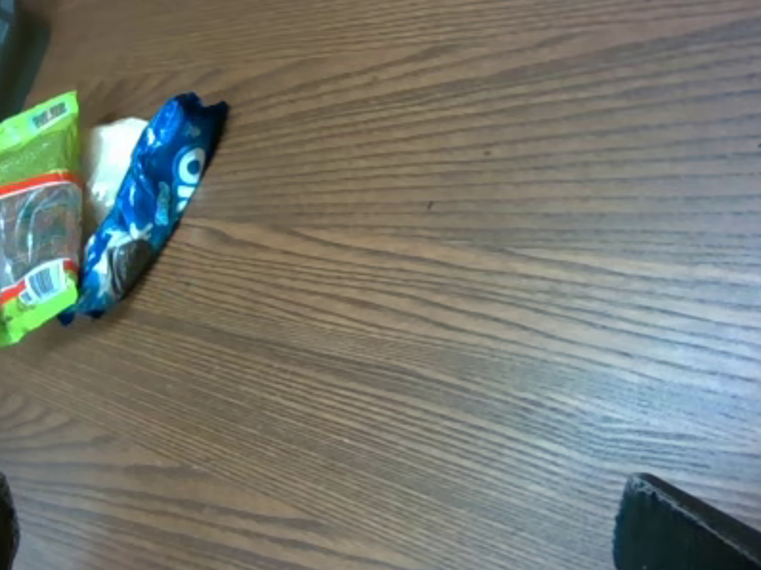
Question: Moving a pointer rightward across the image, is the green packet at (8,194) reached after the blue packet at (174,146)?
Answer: No

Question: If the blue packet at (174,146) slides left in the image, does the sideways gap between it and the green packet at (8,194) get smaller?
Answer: Yes

